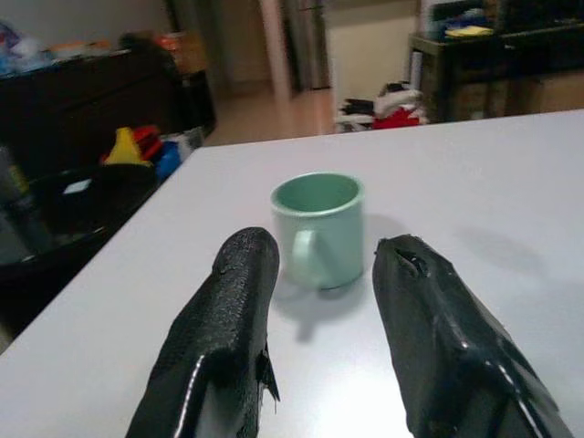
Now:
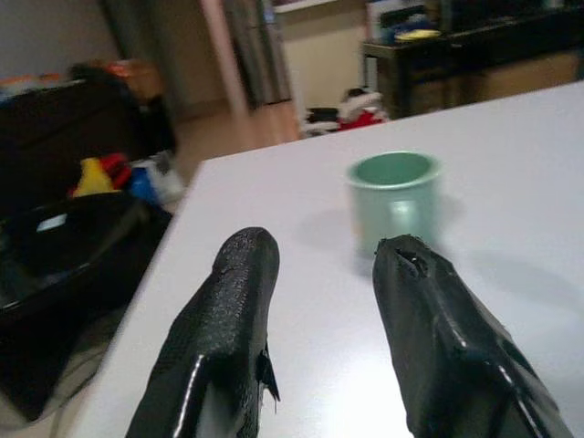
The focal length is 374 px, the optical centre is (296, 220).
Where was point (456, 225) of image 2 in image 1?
hidden
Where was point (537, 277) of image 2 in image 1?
hidden
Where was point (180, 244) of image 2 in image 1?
[144, 232]
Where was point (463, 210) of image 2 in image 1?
hidden
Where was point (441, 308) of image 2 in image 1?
on the gripper
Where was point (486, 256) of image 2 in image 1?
hidden
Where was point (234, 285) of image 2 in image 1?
on the gripper
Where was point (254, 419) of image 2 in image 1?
on the gripper
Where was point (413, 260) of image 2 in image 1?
on the gripper
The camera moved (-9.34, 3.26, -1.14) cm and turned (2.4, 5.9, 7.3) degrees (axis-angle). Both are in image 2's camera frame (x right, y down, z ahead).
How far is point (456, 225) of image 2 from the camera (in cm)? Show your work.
In image 1: hidden, so can't triangulate
Estimated depth ≈ 37.9 cm
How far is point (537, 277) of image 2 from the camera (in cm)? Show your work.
In image 1: hidden, so can't triangulate
Estimated depth ≈ 29.6 cm
